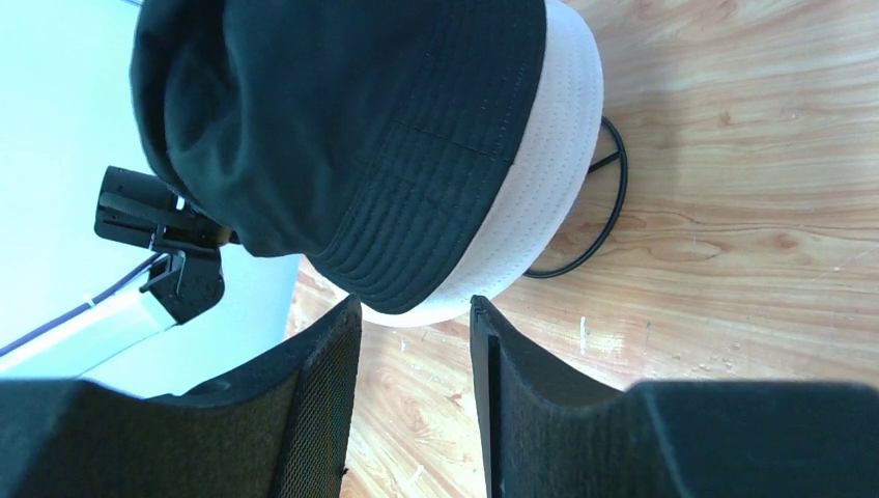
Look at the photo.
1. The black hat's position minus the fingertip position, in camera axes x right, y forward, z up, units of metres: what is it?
(-0.038, 0.037, 0.076)
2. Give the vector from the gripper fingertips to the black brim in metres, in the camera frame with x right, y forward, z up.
(0.014, 0.040, 0.067)
